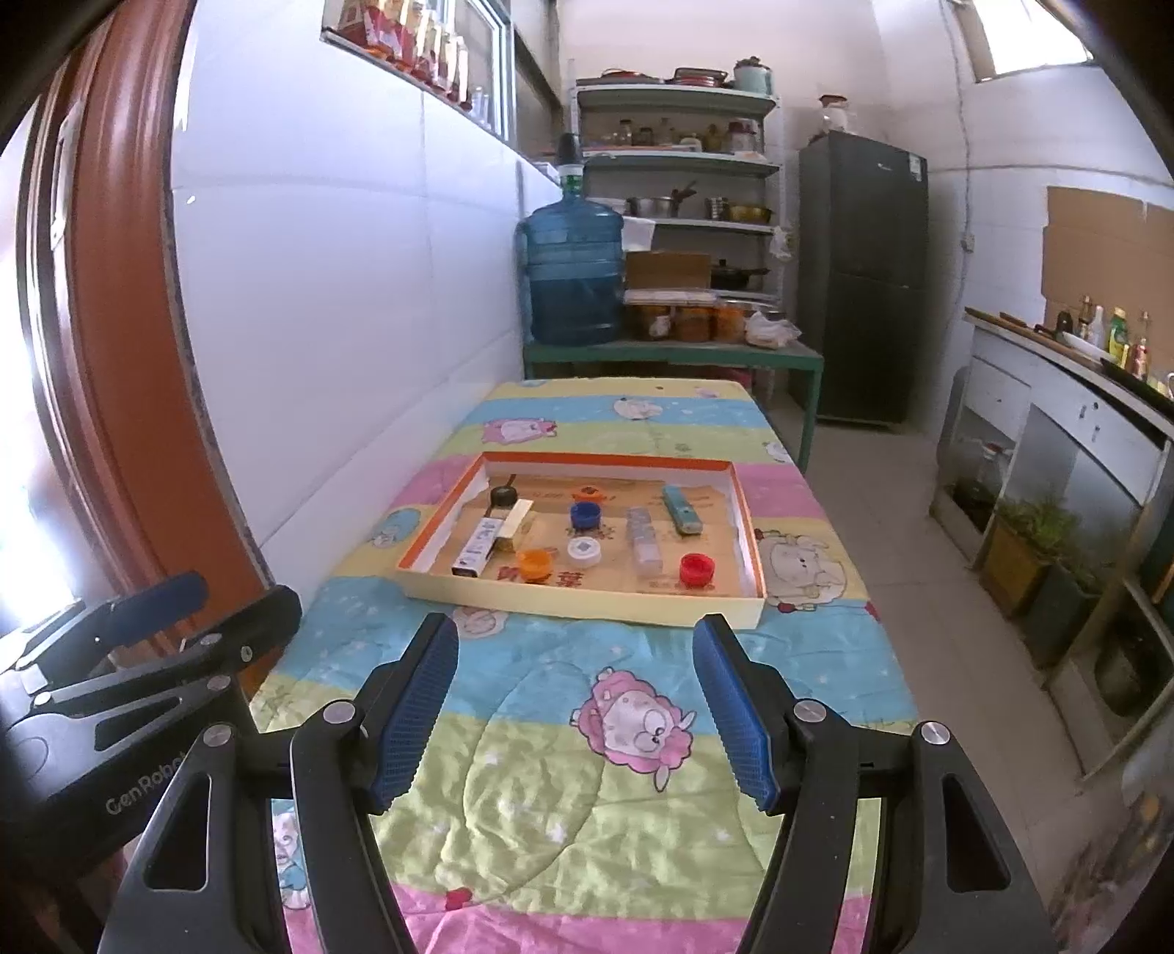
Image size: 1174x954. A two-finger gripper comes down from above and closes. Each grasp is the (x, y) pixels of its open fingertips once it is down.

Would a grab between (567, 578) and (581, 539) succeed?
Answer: Yes

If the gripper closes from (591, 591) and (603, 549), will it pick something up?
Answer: No

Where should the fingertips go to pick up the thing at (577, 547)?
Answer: [[557, 559], [613, 557]]

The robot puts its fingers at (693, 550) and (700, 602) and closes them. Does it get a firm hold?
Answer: Yes

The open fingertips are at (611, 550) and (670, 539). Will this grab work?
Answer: Yes

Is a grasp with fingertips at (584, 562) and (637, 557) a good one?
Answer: No

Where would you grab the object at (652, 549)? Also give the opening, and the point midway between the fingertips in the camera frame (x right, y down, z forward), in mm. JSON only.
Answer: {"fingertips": [[621, 550], [664, 546]], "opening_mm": 41, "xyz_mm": [59, 42, 414]}

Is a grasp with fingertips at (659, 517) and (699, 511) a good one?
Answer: Yes

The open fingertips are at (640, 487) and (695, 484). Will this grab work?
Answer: No

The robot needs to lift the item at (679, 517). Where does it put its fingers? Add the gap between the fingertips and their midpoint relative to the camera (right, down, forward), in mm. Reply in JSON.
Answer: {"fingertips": [[659, 512], [701, 514]], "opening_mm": 44, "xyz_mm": [106, 12, 464]}

